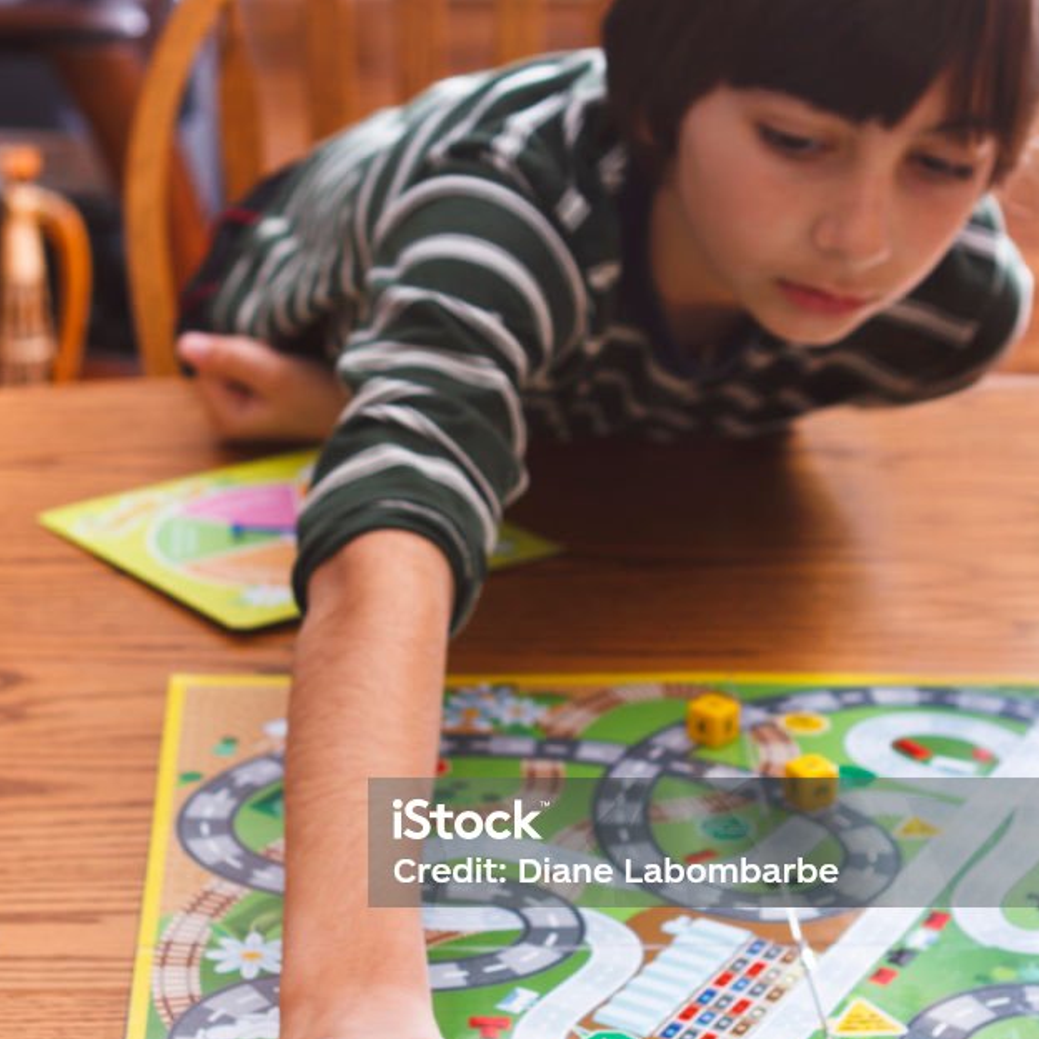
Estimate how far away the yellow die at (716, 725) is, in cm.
74.4
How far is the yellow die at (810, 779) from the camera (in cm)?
71.1
